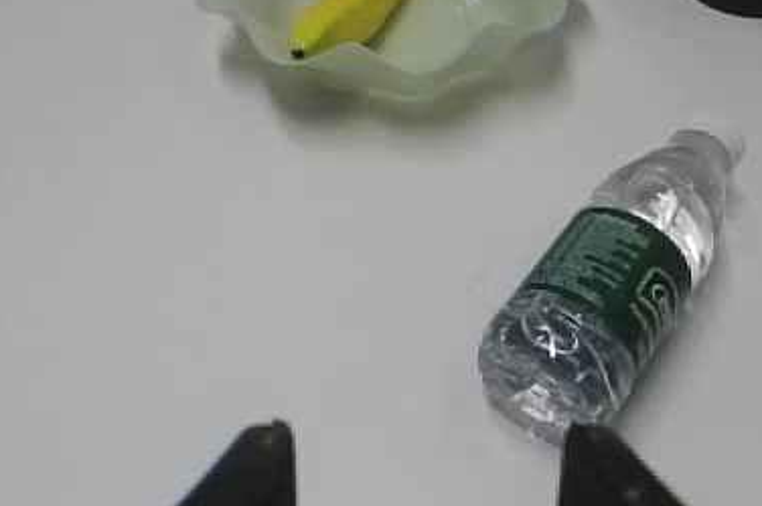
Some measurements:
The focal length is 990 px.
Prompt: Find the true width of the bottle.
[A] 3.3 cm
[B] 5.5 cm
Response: B

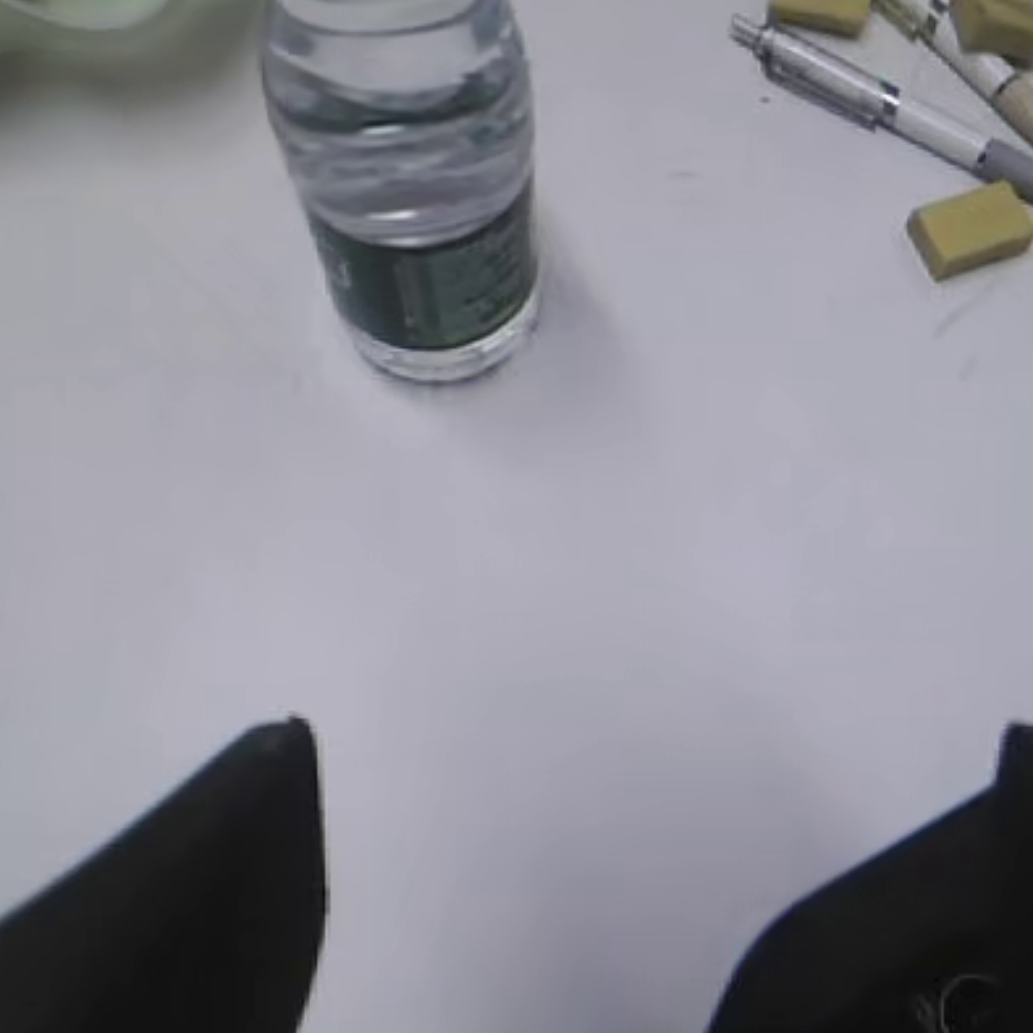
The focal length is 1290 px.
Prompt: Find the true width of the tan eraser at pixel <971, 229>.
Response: 2.2 cm.

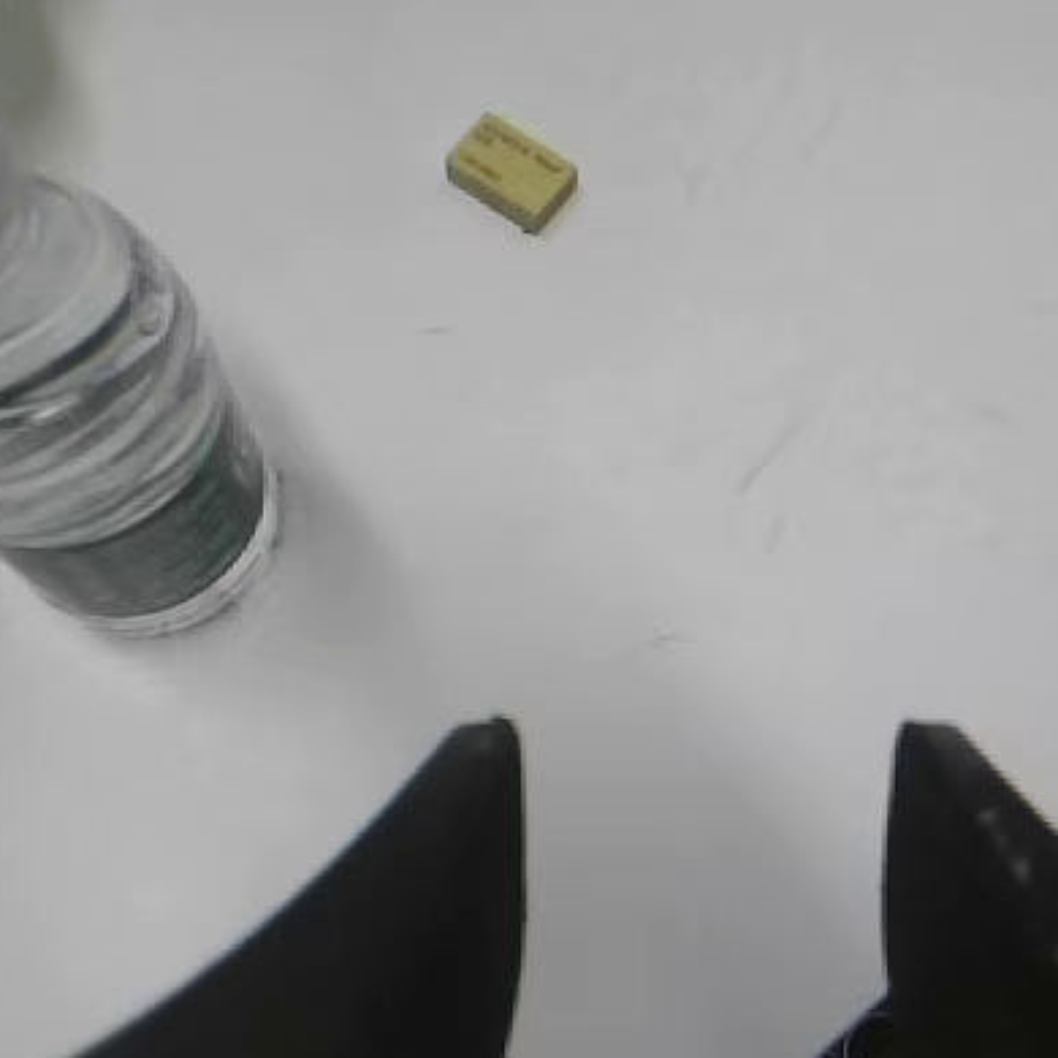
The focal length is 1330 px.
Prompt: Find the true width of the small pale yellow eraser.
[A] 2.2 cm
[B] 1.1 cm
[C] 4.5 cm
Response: A

